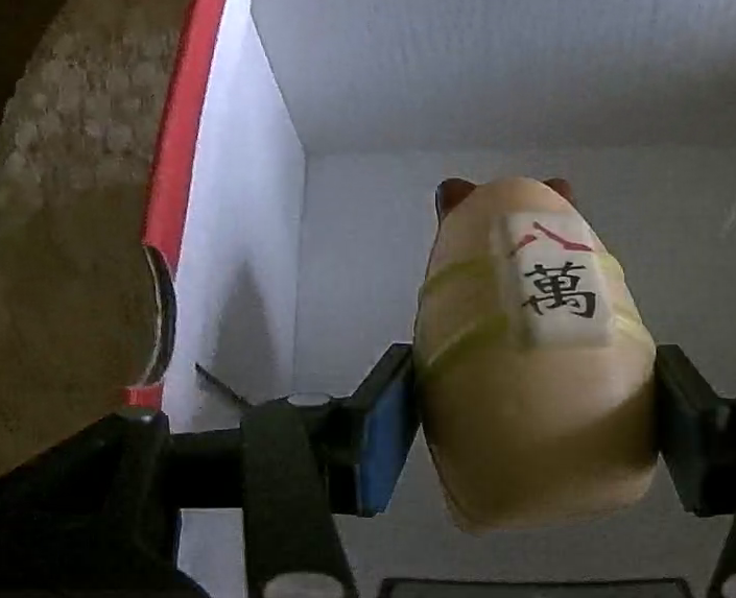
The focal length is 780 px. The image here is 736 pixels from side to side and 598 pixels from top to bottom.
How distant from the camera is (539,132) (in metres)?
0.247

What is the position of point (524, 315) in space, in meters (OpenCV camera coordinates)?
(0.026, 0.003, 0.130)

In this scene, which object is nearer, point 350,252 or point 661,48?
point 661,48

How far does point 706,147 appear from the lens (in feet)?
0.805

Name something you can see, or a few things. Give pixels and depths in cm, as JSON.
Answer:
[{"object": "box", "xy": [689, 24], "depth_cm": 19.4}, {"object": "cat figurine", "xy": [538, 348], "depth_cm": 12.7}]

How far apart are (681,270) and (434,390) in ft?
0.442

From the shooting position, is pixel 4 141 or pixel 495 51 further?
pixel 4 141

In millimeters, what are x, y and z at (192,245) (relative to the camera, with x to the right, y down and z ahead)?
(-37, -10, 163)

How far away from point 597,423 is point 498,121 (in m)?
0.144

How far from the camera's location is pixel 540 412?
0.125 meters

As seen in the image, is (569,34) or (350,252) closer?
(569,34)

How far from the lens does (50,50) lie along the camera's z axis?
0.320 m

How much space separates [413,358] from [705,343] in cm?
12.6

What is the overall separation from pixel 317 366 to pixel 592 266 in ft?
0.412

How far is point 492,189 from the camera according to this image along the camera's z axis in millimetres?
155

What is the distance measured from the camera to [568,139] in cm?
24.9

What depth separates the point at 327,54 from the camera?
0.723ft

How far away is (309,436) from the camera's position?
103 millimetres
